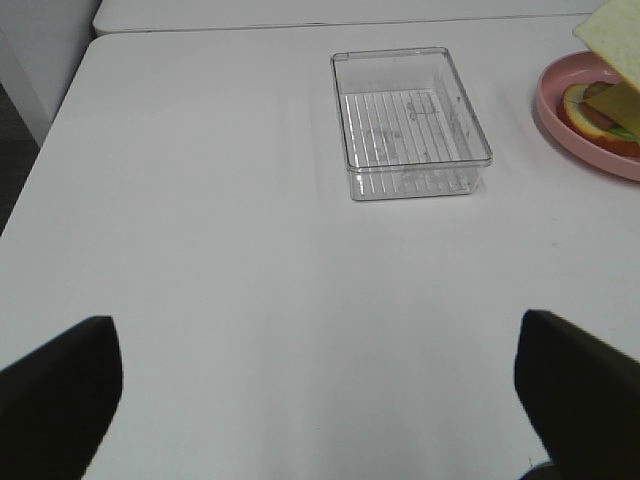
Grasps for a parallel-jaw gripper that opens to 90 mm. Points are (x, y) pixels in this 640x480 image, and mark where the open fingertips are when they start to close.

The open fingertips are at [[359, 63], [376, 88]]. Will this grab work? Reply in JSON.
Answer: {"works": true}

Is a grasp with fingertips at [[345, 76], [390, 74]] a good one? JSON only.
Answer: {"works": false, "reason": "too_narrow"}

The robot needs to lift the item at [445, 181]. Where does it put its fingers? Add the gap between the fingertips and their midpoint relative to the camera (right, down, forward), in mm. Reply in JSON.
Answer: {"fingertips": [[331, 137], [352, 135]], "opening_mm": 23, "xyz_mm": [26, -88, 531]}

